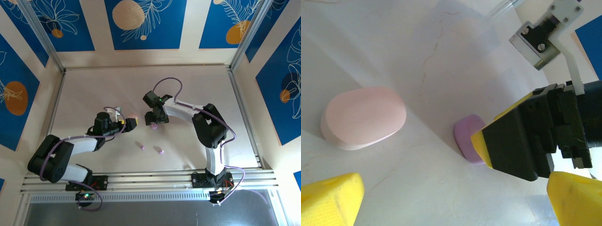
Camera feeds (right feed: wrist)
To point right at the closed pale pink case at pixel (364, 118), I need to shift 6 centimeters left and 1 centimeter up.
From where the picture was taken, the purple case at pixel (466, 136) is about 21 centimeters away.
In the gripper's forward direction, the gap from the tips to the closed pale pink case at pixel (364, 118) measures 4 centimeters.
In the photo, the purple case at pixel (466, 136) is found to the right of the gripper.
